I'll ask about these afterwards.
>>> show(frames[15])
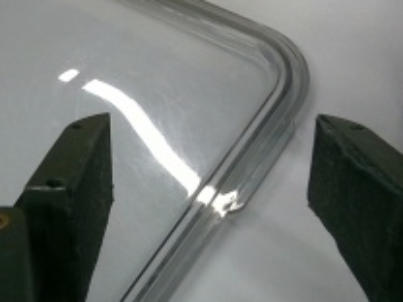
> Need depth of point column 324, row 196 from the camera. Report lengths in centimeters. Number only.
9.3
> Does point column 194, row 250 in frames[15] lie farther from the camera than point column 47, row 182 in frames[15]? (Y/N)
Y
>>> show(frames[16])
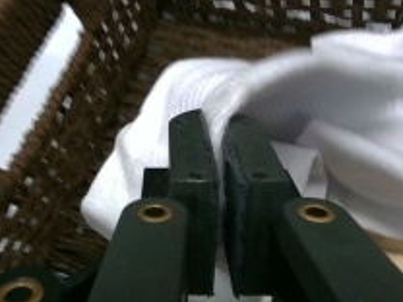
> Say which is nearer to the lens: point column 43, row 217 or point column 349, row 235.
point column 349, row 235
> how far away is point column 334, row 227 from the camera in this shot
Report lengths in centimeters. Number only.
6.9
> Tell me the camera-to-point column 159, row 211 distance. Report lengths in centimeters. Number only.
7.3
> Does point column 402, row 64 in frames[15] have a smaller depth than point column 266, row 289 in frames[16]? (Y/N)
N
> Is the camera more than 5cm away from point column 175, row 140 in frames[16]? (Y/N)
Y
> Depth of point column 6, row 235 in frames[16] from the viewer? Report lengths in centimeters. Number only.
17.3
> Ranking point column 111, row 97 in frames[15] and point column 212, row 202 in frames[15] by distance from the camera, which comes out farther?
point column 111, row 97 in frames[15]
